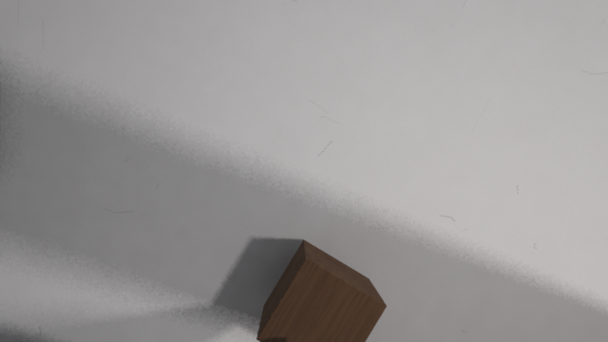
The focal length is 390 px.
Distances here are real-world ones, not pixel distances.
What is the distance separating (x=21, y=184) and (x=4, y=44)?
0.226ft

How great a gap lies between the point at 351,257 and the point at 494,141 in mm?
93

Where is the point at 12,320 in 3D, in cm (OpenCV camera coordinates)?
(-14.3, 7.4, 19.0)

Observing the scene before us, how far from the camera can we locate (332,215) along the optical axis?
0.193m

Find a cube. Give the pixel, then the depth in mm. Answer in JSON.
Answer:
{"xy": [320, 302], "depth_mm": 155}

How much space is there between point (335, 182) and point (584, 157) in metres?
0.127

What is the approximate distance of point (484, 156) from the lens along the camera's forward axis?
195 mm

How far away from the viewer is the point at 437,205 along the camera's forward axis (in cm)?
19.5

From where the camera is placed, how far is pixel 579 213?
19.6 cm

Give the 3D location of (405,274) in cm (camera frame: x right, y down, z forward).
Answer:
(5.1, 5.2, 19.5)

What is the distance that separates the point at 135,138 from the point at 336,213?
0.349 ft

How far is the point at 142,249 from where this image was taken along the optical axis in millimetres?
191

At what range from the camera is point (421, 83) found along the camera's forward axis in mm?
193

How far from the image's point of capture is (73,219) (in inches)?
7.49

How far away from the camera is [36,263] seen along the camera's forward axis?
190mm
